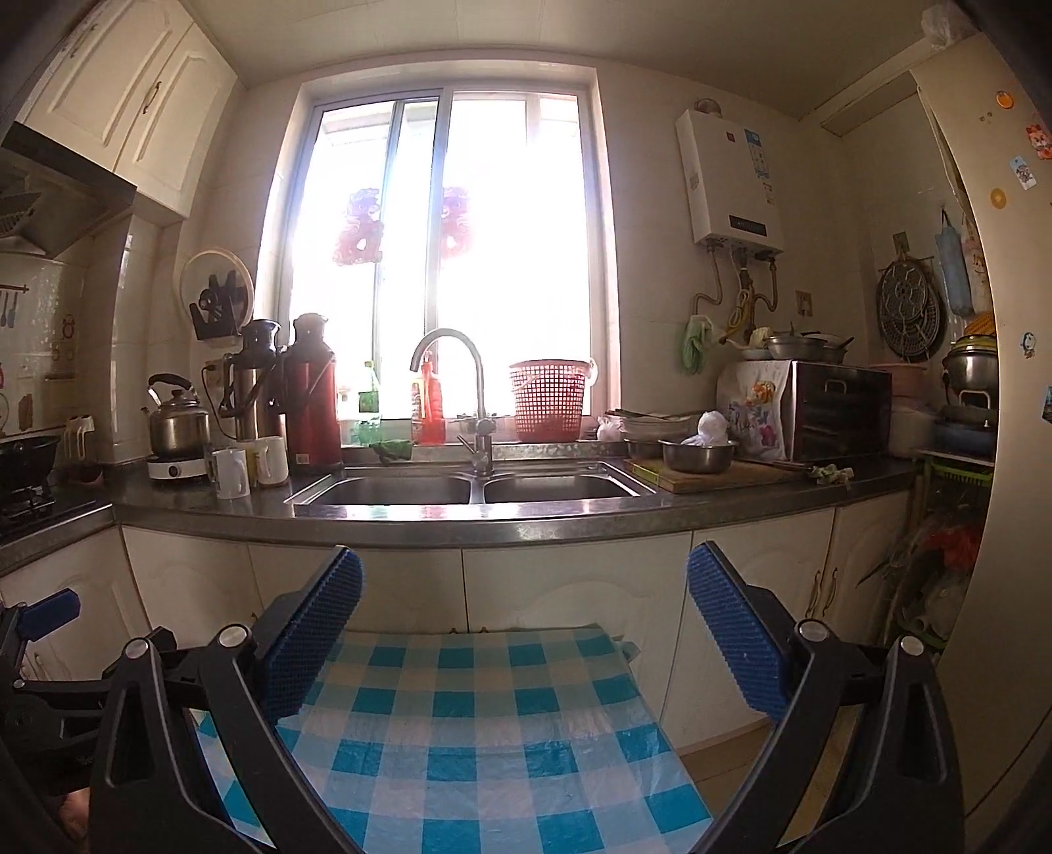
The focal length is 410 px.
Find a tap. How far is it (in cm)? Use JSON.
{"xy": [484, 425], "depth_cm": 98.9}
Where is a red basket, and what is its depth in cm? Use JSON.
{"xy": [546, 387], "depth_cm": 107.4}
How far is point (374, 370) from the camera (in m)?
1.149
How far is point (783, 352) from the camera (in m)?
0.866
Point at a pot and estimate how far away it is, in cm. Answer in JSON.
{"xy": [181, 434], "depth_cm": 76.5}
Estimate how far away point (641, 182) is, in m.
1.108
